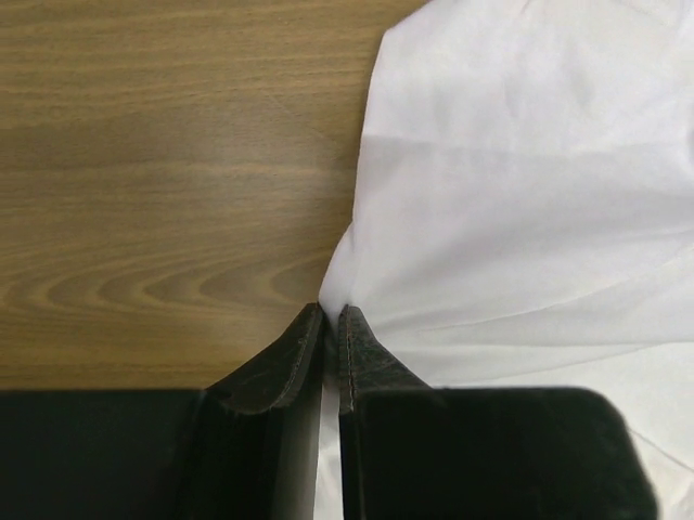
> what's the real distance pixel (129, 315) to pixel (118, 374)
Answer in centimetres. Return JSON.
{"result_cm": 3.4}
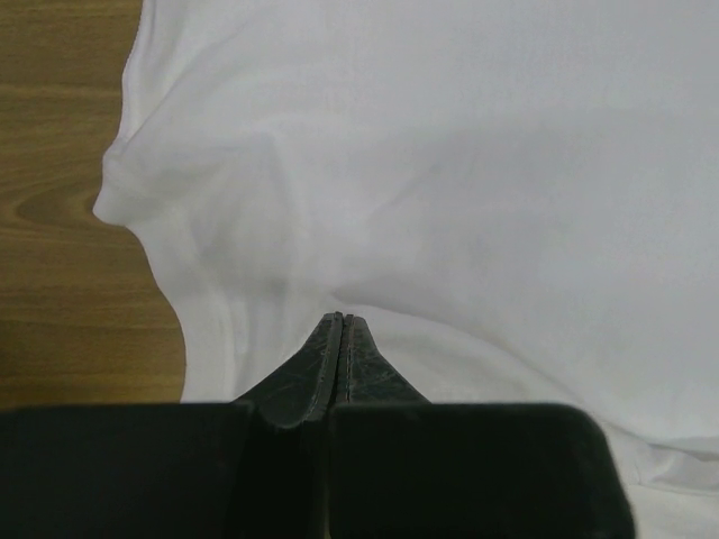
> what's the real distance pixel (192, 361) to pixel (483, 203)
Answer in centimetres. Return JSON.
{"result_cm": 17.2}
